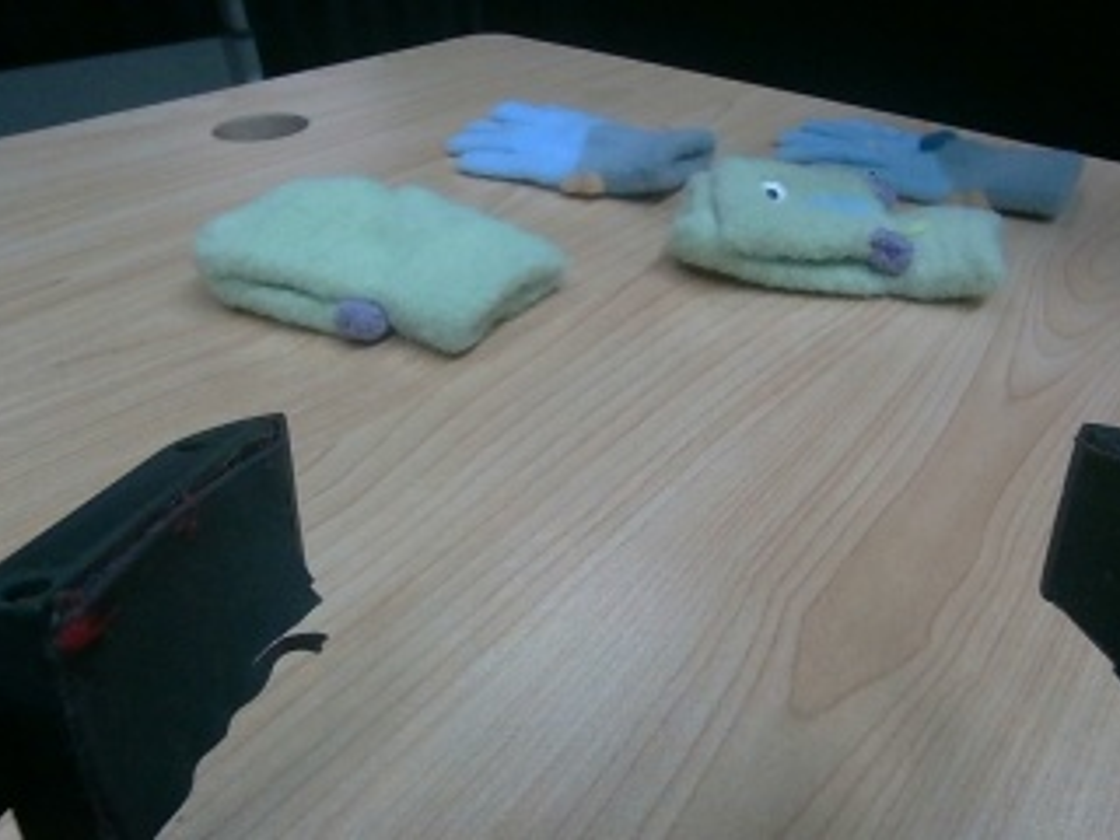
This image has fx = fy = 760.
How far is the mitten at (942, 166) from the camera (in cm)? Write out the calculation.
Actual size ~ 13.0 cm
Opposite edges: (777, 144), (1072, 185)
Size in pixels = sqrt((1072 - 777)**2 + (185 - 144)**2) = 298 px
Distance = focal length * actual size / size in pixels = 760 * 13.0 / 298 = 33.2 cm
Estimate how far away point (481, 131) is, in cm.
38.2
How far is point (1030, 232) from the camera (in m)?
0.31
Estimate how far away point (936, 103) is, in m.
0.48
